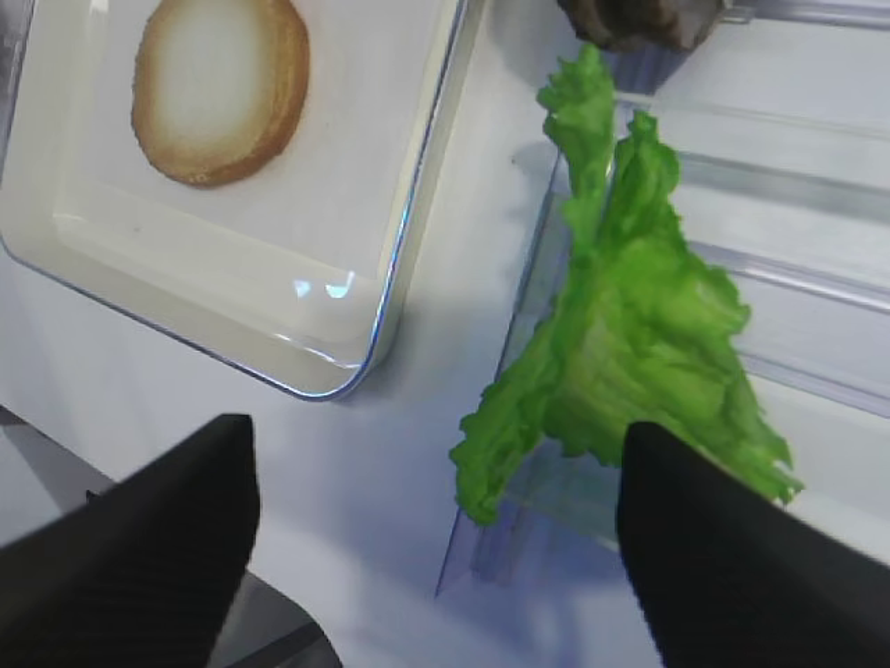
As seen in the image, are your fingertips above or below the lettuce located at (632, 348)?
below
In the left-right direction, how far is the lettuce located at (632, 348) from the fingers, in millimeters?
42 mm right
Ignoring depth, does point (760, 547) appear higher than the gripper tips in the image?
no
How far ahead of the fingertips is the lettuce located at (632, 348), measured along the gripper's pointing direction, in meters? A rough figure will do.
about 0.03 m
